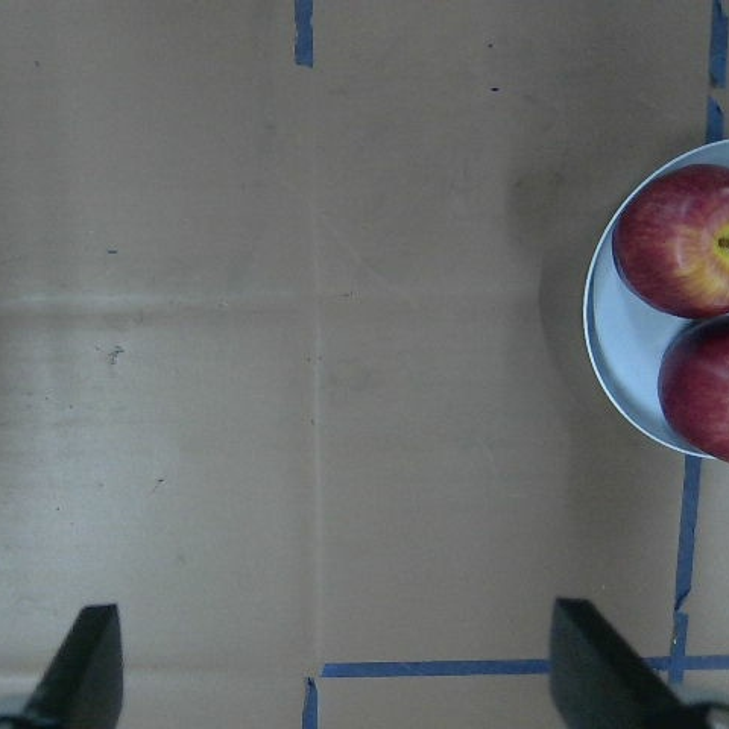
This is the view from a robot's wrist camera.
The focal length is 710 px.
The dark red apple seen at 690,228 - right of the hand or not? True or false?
True

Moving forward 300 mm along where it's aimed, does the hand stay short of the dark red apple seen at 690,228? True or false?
False

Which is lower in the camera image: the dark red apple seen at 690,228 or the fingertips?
In the camera image, the fingertips appear lower than the dark red apple seen at 690,228.

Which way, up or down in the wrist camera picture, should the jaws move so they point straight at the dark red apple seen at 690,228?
As shown by the wrist cam, the gripper reaches the dark red apple seen at 690,228 in aim by moving up.

